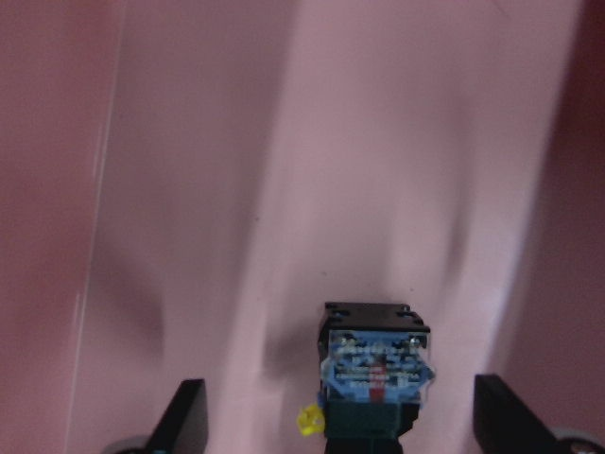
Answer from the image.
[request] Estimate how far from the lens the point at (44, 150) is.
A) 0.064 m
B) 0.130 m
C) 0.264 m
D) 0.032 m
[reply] B) 0.130 m
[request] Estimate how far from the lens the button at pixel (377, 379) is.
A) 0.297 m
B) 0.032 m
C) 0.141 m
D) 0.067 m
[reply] C) 0.141 m
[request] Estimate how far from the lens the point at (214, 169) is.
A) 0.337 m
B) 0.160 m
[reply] B) 0.160 m
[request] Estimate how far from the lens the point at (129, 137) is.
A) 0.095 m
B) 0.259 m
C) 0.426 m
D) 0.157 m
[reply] D) 0.157 m
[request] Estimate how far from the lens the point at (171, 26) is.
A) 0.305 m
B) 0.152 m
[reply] B) 0.152 m
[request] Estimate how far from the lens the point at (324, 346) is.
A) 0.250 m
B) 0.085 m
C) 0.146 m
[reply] C) 0.146 m
